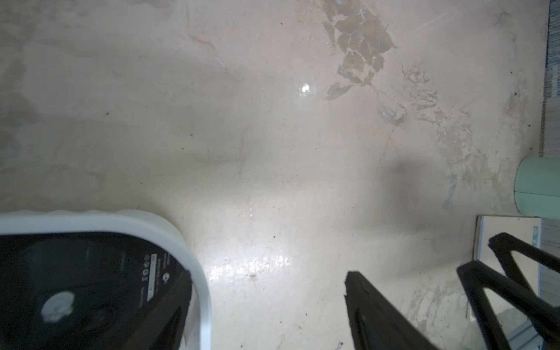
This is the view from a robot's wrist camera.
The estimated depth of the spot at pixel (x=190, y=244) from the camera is 5.8in.
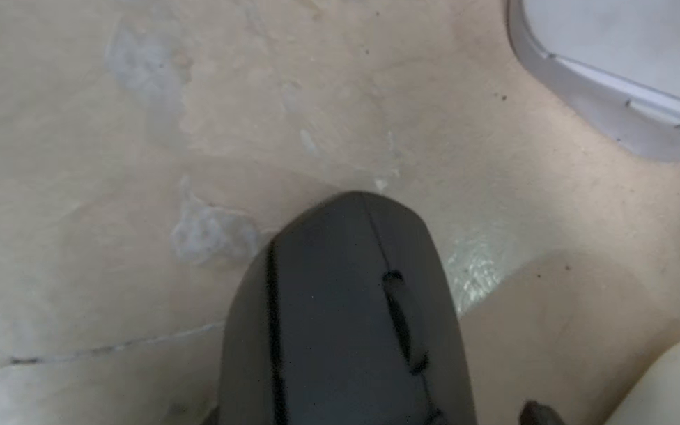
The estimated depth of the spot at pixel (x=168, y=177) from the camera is 4.1in.
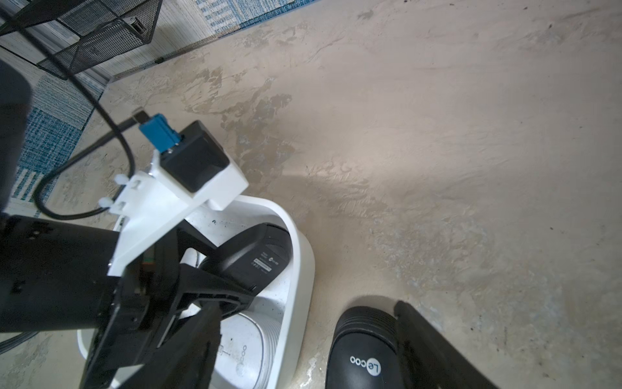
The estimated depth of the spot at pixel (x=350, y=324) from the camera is 6.5in.
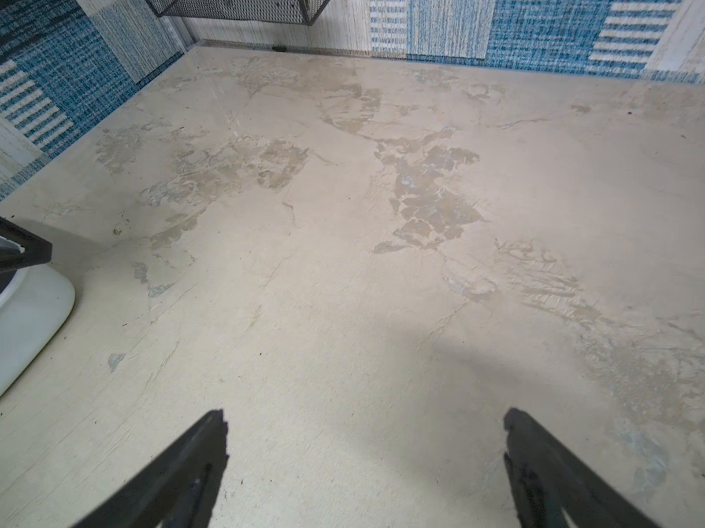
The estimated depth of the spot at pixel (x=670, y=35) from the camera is 13.9in.
